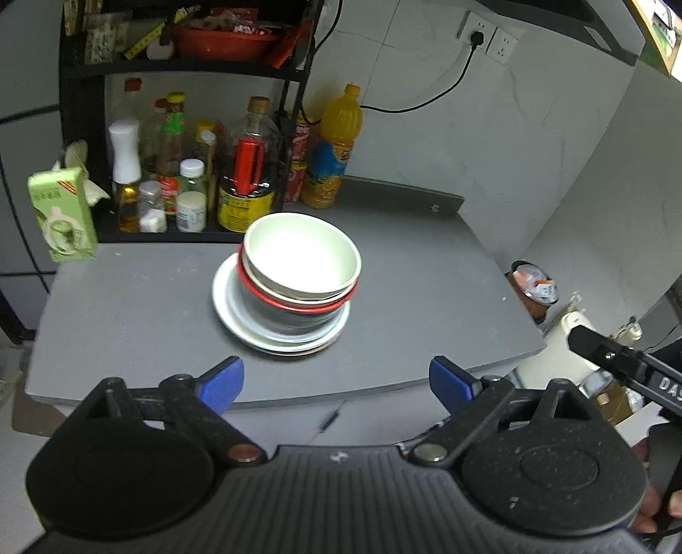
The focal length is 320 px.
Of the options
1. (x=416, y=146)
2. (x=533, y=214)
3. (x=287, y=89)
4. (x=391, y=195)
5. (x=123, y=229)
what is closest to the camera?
(x=123, y=229)

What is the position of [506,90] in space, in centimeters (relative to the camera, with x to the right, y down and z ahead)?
(41.9, -50.9, 63.1)

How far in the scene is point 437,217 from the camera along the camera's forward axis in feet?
2.736

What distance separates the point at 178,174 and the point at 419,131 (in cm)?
54.6

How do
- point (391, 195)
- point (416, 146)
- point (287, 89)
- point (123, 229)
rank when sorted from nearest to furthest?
1. point (123, 229)
2. point (287, 89)
3. point (416, 146)
4. point (391, 195)

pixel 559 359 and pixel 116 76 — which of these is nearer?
pixel 116 76

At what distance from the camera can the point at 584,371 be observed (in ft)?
2.216

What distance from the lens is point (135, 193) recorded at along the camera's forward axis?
1.456ft

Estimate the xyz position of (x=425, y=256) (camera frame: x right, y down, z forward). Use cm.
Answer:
(18.4, -7.1, 69.9)

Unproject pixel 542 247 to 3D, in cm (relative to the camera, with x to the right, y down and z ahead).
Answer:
(82.9, -17.0, 114.3)

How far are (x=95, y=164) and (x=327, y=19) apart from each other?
53.9cm

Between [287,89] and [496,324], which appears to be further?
[496,324]

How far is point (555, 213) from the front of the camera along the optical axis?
42.08 inches

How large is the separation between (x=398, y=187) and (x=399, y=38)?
39.0 centimetres

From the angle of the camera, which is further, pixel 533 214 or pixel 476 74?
pixel 533 214

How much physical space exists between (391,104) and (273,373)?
597mm

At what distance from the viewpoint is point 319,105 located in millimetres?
589

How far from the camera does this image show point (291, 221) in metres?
0.454

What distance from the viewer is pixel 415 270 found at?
25.89 inches

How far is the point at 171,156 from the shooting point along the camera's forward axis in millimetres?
447

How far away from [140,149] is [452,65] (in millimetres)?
675

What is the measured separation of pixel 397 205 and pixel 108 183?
0.696 metres

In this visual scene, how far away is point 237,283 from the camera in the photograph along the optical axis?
0.443 meters
